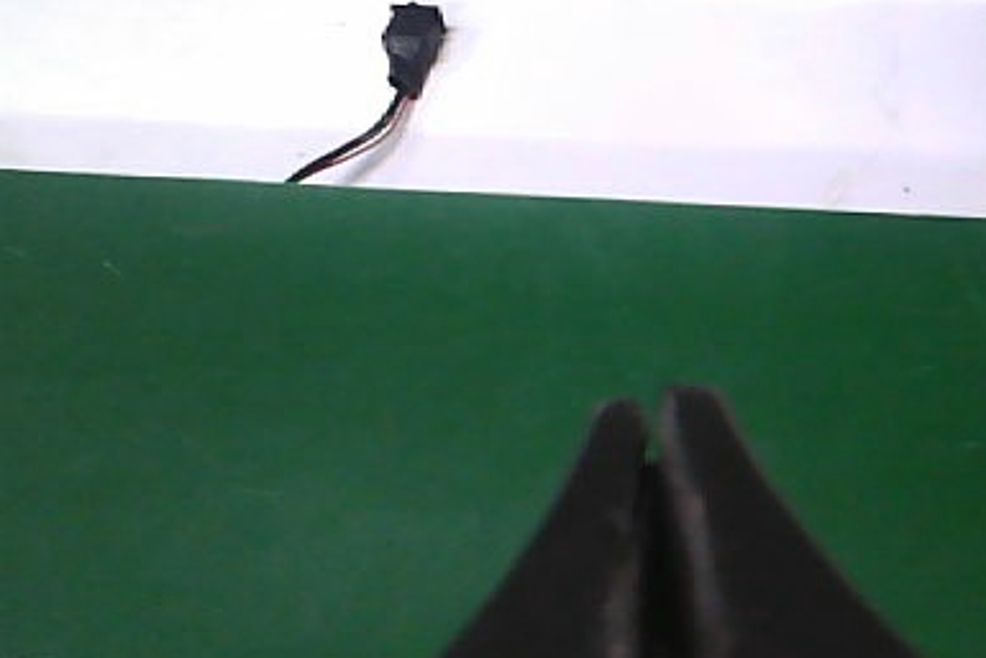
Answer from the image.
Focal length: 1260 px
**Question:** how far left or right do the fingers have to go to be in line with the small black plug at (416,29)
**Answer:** 0.10 m to the left

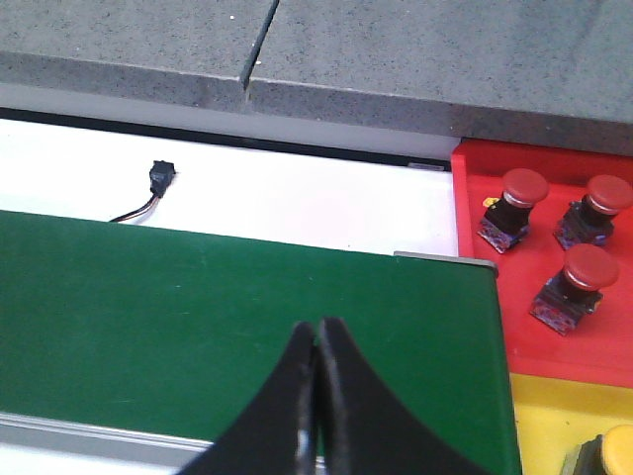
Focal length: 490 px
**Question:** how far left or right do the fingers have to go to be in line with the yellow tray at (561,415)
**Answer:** 0.18 m to the right

